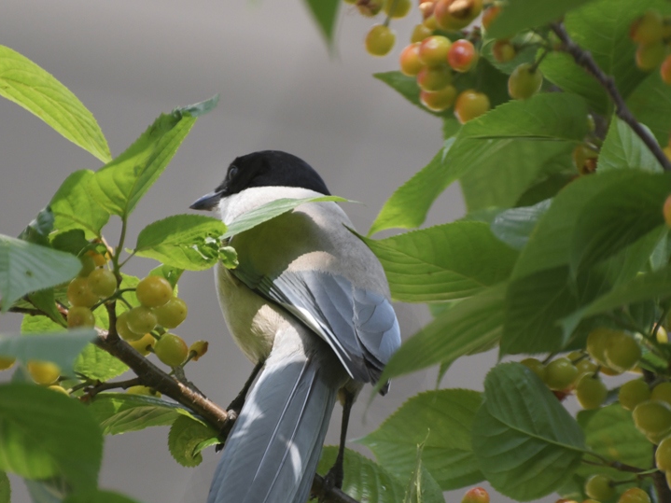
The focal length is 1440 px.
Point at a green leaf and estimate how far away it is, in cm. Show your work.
Location: (482, 147)
Edge pixels: (370, 230), (579, 97)
Apparent span = √((579 - 370)² + (230 - 97)²) = 248 px
Physical span ≈ 11.0 cm
Distance from the camera = focal length × physical span / apparent span = 1440 × 11.0 / 248 = 63.9 cm
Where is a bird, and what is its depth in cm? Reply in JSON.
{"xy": [294, 359], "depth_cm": 87.4}
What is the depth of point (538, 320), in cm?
55.7
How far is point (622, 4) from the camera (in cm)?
60.9
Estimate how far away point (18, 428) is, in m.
0.488
